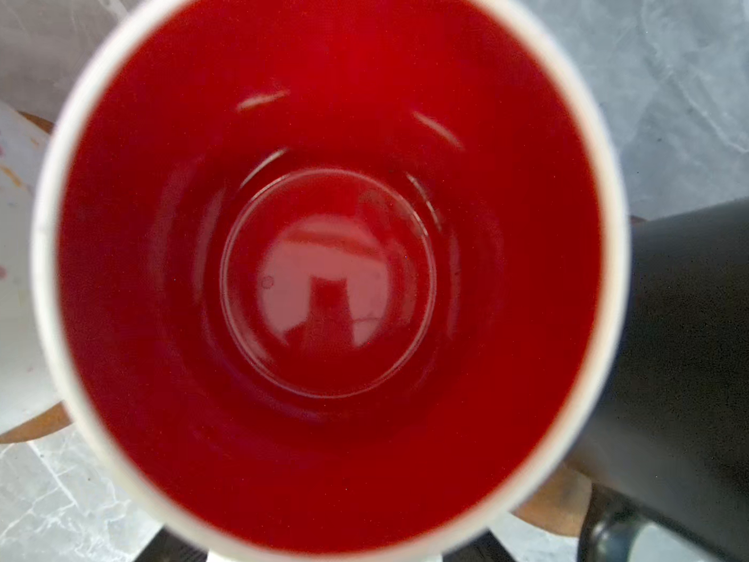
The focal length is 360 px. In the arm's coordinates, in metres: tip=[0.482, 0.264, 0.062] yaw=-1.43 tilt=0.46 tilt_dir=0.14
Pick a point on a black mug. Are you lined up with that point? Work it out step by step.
Black mug: at (742, 360)
Where the gripper would land: (333, 451)
Gap right in the picture ≈ 0.062 m
Gap up in the picture ≈ 0.045 m
Picture right, in the arm's axes = (cos(yaw), sin(yaw)) = (cos(-1.43), sin(-1.43)) = (0.140, -0.990)
Picture up, in the arm's axes = (-sin(yaw), cos(yaw)) = (0.990, 0.140)
Move = gap right · picture right + gap up · picture up = 0.062 · (0.140, -0.990) + 0.045 · (0.990, 0.140) = (0.053, -0.055) m
New position = tip + move = (0.482, 0.264) + (0.053, -0.055) = (0.535, 0.209) m
Distance to move = √(0.053² + (-0.055)²) = 0.076 m
Lined up (within 0.02 m)? 0.076 ≥ 0.02, so no
